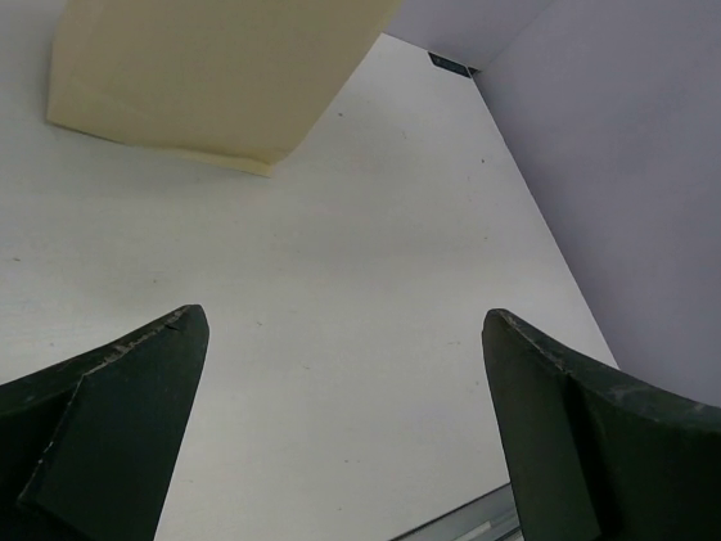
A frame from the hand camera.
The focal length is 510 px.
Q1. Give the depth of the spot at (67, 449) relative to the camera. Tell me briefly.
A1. Maybe 8.2cm.

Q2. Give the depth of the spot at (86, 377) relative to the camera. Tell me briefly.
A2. Maybe 9.0cm.

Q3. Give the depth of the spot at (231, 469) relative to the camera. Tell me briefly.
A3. Maybe 37.5cm.

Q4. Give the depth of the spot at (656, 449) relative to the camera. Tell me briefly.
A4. Maybe 6.2cm.

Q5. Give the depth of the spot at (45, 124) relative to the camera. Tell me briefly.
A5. Maybe 41.5cm.

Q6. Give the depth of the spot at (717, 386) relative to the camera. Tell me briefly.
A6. Maybe 72.9cm.

